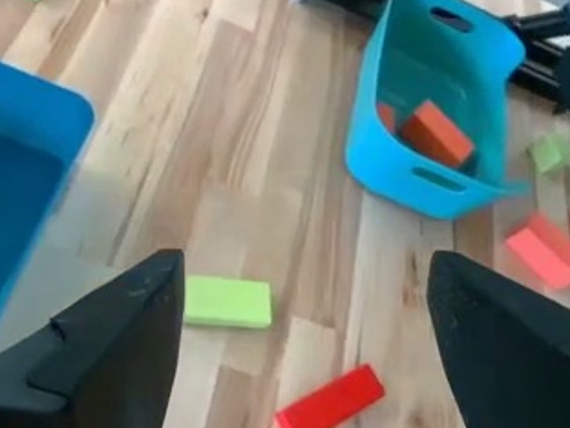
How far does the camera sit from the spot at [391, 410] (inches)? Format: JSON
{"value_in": 17.0}
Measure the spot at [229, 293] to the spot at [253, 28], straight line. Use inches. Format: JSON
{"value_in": 10.7}
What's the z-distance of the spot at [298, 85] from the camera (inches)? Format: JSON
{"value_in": 21.3}
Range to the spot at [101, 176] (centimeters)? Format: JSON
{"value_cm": 42.6}
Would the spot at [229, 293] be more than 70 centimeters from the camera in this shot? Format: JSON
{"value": false}
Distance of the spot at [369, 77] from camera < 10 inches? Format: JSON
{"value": false}
